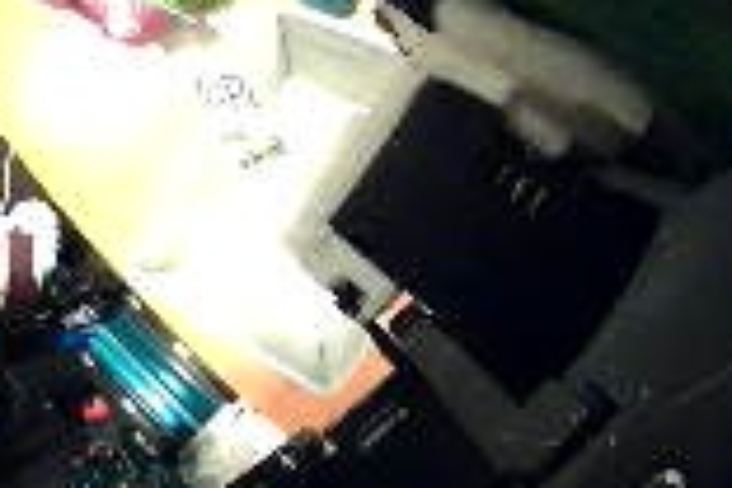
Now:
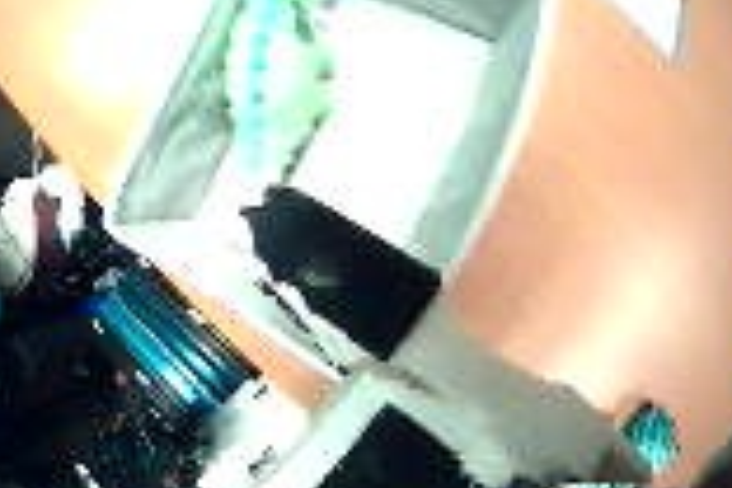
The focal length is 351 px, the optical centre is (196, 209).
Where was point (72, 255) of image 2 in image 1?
[43, 292]
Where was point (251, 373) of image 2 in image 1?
[228, 398]
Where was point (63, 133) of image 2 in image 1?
[63, 183]
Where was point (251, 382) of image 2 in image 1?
[228, 406]
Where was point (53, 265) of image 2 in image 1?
[24, 301]
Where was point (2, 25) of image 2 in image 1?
[2, 71]
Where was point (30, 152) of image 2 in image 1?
out of view
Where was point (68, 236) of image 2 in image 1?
[39, 273]
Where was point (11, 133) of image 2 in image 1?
out of view
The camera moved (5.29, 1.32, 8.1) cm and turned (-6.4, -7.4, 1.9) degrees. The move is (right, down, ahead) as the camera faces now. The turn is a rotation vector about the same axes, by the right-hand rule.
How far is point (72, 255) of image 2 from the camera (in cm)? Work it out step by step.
Match in image 1: (43, 292)
Lens distortion: too large to triangulate
Depth ≈ 120.9 cm
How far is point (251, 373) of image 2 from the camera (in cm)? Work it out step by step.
Match in image 1: (228, 398)
Lens distortion: too large to triangulate
Depth ≈ 43.4 cm
